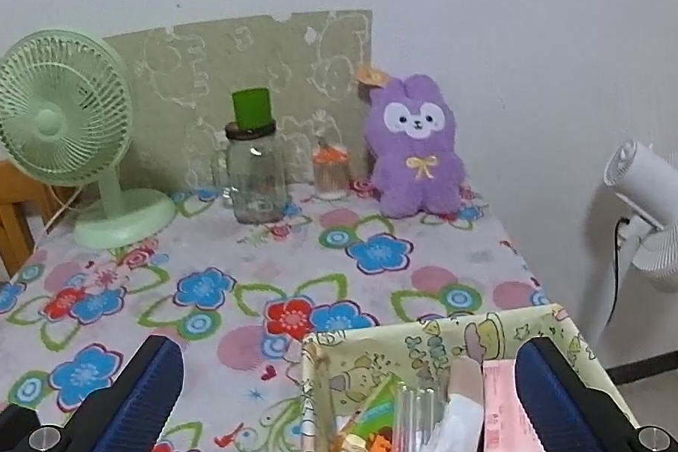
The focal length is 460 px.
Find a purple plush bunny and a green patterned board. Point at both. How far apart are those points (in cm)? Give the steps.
Purple plush bunny: pixel (416, 153), depth ≈ 63.7 cm
Green patterned board: pixel (240, 63), depth ≈ 68.3 cm
Offset across the image ≈ 30.4 cm
Depth offset = 68.3 - 63.7 = 4.6 cm
Distance = √(offset across the image² + depth offset²) = √(30.4² + 4.6²) = 30.7 cm
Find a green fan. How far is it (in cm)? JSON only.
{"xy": [67, 138], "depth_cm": 48.7}
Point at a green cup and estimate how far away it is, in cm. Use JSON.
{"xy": [253, 112], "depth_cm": 59.1}
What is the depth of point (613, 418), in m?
0.075
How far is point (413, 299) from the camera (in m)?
0.490
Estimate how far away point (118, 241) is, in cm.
61.1
